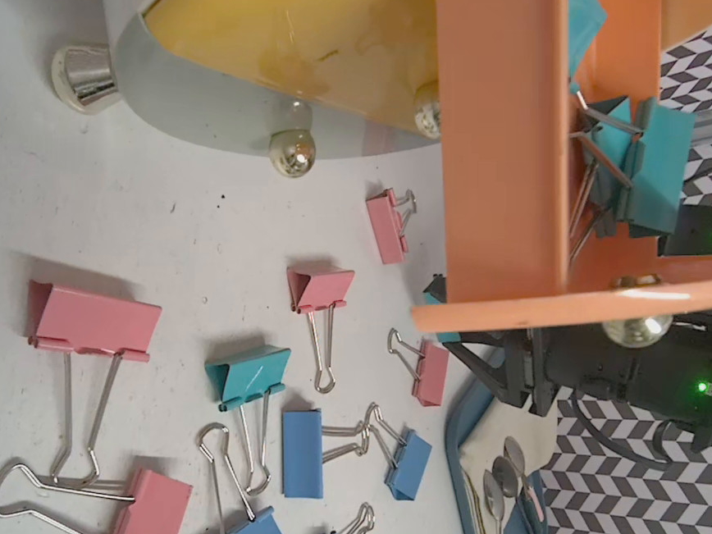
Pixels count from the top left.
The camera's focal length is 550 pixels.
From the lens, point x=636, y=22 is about twenty-nine centimetres away.
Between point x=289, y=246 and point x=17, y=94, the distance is eighteen centimetres.
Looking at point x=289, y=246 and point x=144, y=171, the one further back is point x=289, y=246.
